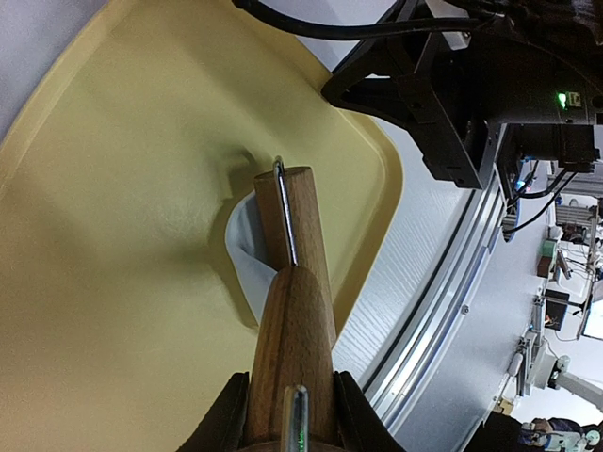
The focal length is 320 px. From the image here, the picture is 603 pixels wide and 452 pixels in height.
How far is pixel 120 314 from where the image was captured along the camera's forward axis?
0.449ft

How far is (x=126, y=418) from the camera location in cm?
13.9

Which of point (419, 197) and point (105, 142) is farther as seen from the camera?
point (419, 197)

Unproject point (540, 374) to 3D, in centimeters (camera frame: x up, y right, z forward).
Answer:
(-45.0, 72.0, 66.9)

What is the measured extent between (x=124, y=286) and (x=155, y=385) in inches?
2.37

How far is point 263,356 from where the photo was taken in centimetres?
8.4

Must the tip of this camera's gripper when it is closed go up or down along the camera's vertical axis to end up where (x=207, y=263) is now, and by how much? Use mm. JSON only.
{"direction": "up", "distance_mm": 29}

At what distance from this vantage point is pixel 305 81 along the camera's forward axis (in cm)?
18.4

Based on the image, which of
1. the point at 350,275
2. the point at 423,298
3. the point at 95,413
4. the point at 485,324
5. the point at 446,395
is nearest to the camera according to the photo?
the point at 95,413

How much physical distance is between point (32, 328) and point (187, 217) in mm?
98

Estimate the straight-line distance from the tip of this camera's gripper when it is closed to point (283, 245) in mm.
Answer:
66

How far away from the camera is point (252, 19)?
0.158 metres

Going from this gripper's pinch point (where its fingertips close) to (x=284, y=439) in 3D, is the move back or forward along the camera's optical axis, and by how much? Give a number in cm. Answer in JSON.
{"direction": "back", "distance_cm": 3.7}

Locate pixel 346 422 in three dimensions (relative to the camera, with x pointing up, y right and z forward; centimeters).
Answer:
(-4.9, 1.3, 6.6)

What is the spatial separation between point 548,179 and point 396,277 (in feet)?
1.957

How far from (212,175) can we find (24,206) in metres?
0.094

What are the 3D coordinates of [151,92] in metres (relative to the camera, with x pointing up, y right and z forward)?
(0.061, -0.068, 0.134)

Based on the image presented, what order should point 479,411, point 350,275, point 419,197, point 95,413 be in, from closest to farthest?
point 95,413 → point 350,275 → point 419,197 → point 479,411

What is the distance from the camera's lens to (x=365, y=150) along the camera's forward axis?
21.9 cm

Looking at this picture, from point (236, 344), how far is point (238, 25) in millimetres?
182

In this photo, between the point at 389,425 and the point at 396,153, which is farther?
the point at 389,425

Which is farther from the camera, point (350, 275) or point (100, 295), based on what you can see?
point (350, 275)

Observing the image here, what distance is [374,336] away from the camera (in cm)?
25.5

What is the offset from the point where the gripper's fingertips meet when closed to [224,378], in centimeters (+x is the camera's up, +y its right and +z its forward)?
(-4.3, -4.2, 8.0)

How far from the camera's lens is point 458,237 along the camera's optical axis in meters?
0.315

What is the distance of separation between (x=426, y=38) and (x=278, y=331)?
11.9cm

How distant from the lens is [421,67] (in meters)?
0.090
